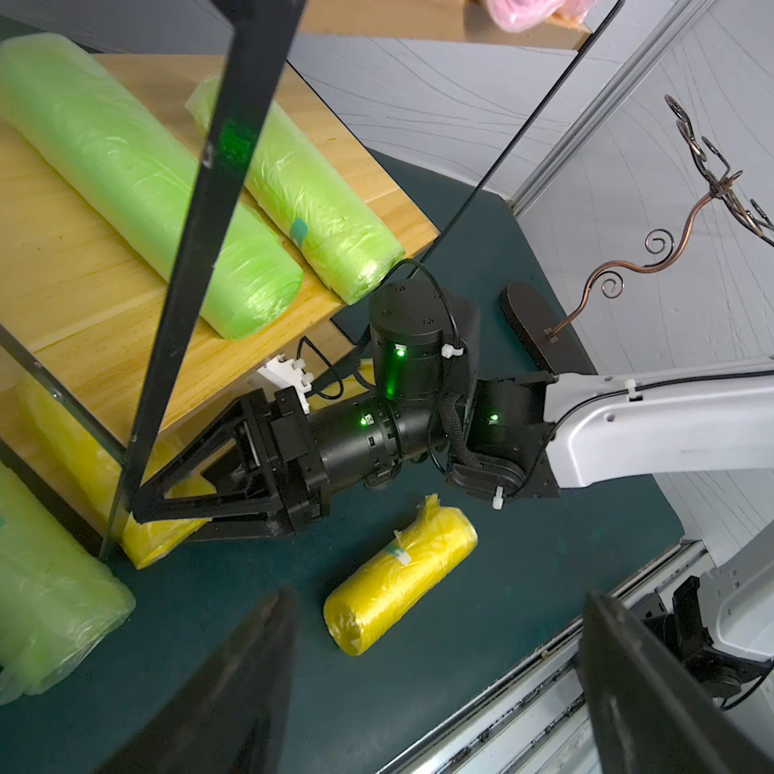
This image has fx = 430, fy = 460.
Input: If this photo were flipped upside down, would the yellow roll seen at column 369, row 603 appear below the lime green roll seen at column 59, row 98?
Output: No
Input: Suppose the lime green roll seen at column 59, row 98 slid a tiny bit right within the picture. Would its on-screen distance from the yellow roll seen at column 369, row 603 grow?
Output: No
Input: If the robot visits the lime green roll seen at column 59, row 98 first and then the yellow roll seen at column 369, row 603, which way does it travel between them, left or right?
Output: Right
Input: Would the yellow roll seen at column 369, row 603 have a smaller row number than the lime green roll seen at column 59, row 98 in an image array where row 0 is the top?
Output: No
